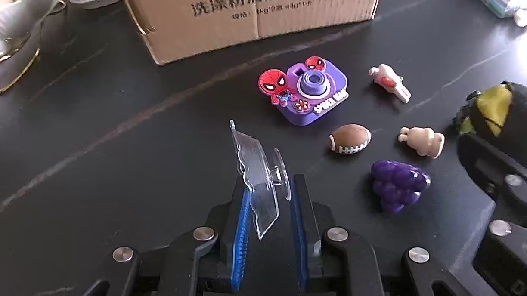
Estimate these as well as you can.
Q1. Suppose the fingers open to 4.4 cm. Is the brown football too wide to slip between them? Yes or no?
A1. No.

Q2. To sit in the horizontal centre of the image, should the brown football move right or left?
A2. Left.

